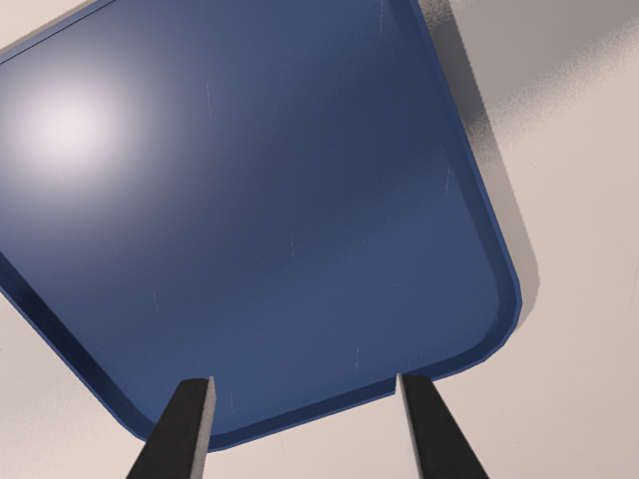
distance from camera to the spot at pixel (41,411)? approximately 36.3 cm
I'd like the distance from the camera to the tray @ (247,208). approximately 28.6 cm
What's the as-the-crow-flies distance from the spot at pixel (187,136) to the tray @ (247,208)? approximately 4.5 cm
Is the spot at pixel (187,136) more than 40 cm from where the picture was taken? no
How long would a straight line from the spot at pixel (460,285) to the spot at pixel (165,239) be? approximately 15.8 cm
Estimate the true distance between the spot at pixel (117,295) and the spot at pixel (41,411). approximately 11.4 cm
